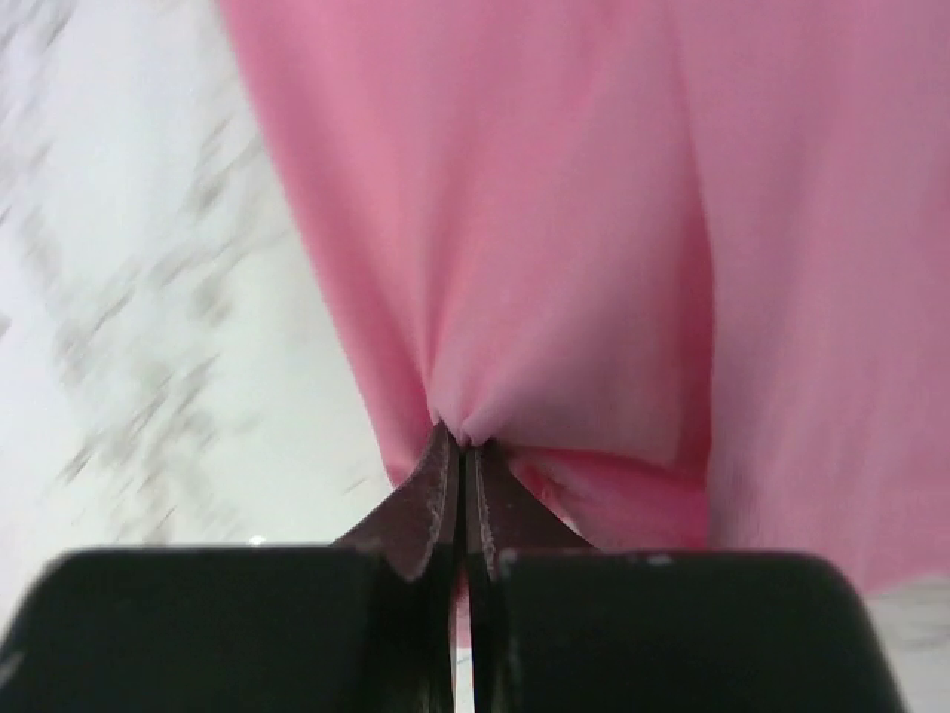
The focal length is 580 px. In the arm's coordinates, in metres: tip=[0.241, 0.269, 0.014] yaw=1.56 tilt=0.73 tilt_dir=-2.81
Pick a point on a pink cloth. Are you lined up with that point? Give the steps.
Pink cloth: at (628, 238)
Going straight down, the gripper lands at: (470, 433)
Error right in the image ≈ 0.039 m
Error up in the image ≈ 0.049 m
Image right, in the arm's axes = (cos(yaw), sin(yaw)) = (cos(1.56), sin(1.56)) = (0.011, 1.000)
Image up, in the arm's axes = (-sin(yaw), cos(yaw)) = (-1.000, 0.011)
Move = error right · image right + error up · image up = 0.039 · (0.011, 1.000) + 0.049 · (-1.000, 0.011) = (-0.049, 0.040) m
Target = tip + move = (0.241, 0.269) + (-0.049, 0.040) = (0.192, 0.309) m
Distance to move = √((-0.049)² + 0.040²) = 0.063 m
Lined up (within 0.02 m)? 0.063 ≥ 0.02, so no
